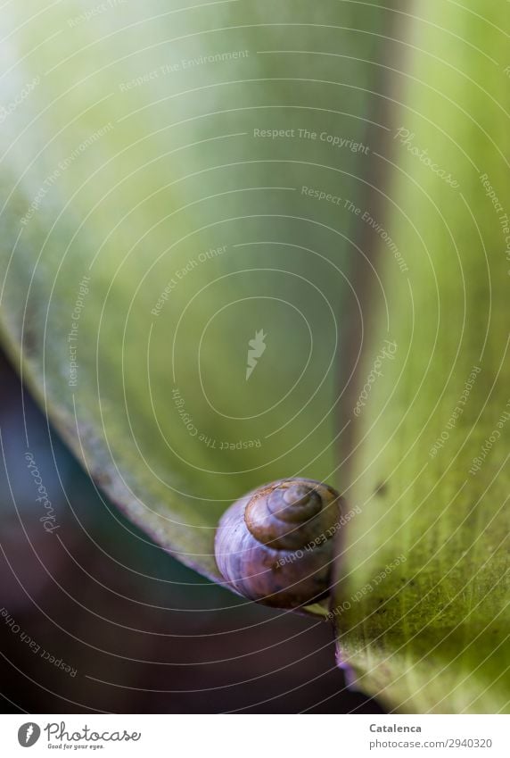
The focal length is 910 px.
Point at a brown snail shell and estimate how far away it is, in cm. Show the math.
Pixel: (280, 542)
Edge pixels: (243, 595), (321, 483)
Apparent size = sqrt((321 - 243)^2 + (595 - 483)^2) = 136 px
Real size: about 1.9 cm
Distance from the camera = focal length * real size / apparent size = 910 * 1.9 / 136 = 12.7 cm
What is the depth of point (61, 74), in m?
0.13
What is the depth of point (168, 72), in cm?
13.4
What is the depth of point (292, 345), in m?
0.14
